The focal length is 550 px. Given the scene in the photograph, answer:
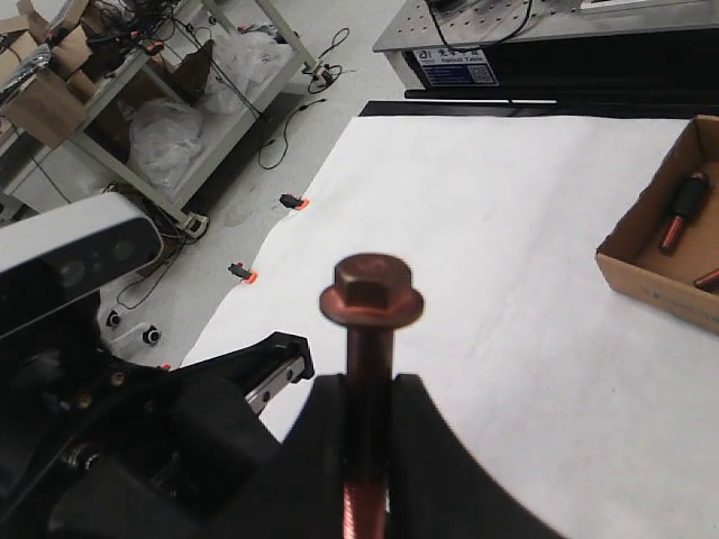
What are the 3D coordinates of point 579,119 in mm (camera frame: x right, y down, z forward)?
(229, -135, 590)

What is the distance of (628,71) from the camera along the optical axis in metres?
0.587

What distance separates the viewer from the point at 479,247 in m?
0.566

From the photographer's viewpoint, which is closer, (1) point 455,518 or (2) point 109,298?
(1) point 455,518

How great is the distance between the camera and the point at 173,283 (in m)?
2.423

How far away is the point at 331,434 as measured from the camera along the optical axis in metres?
0.091

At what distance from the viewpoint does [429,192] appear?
65.7 cm

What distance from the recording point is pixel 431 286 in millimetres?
572

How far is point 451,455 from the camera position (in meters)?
0.084

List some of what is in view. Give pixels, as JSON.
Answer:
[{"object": "cardboard box", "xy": [646, 271]}]

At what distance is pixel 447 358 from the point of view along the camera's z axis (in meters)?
0.512

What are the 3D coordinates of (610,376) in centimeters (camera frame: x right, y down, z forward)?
(18.8, 9.8, 42.3)

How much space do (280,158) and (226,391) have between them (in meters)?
2.420

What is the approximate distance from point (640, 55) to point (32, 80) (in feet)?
6.742

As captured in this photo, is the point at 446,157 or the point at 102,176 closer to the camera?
the point at 446,157

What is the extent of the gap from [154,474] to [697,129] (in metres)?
0.475

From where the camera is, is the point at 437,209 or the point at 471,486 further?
the point at 437,209

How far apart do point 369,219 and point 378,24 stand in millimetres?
2306
